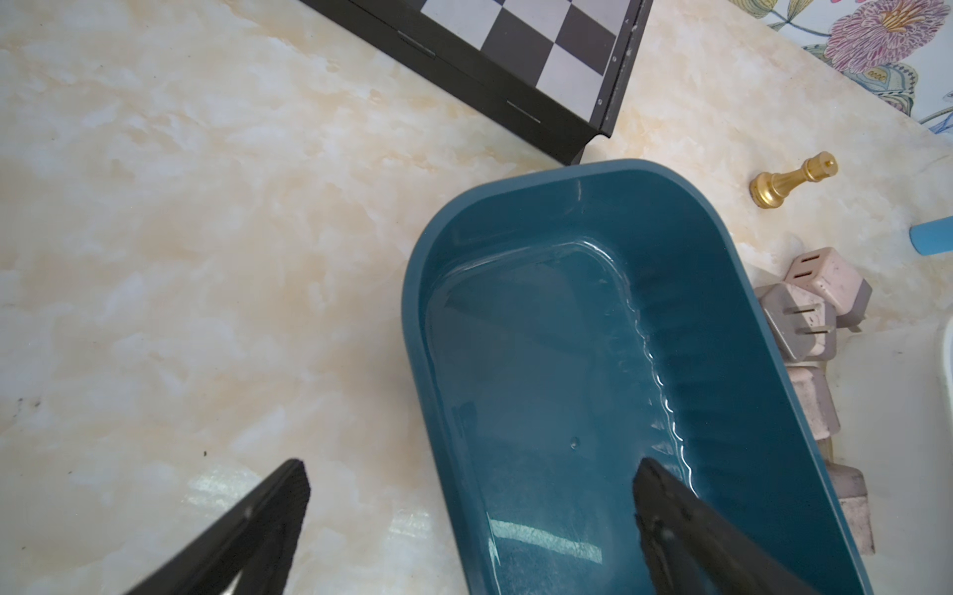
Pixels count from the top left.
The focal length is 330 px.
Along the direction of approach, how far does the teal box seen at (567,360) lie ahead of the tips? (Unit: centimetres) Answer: 9.3 cm
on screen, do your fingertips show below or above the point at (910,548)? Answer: above
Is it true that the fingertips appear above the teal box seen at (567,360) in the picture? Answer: no
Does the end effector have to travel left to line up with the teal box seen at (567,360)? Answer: no
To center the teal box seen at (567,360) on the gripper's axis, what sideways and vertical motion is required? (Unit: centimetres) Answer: 5.5 cm right / 3.3 cm down
